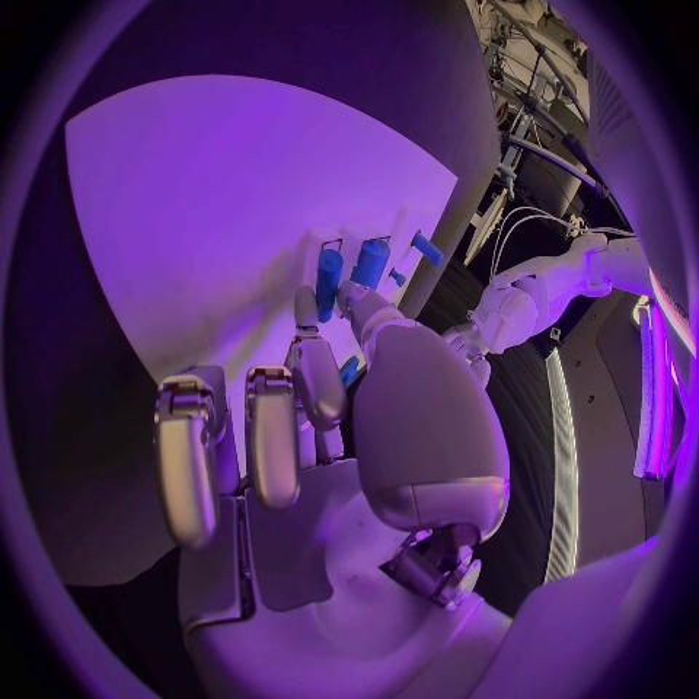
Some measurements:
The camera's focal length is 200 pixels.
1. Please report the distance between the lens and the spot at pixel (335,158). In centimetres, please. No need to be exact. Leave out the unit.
10
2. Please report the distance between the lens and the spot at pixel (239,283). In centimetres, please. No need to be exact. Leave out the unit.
10
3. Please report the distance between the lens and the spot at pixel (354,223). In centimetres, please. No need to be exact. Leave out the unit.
14
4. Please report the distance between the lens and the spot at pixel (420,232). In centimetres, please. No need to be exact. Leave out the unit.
25
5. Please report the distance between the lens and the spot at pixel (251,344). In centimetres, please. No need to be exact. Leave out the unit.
13
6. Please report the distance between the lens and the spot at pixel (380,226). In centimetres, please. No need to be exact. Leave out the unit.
17
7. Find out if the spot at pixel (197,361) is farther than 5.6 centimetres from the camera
Yes.
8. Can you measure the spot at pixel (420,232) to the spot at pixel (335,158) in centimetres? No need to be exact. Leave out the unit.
19
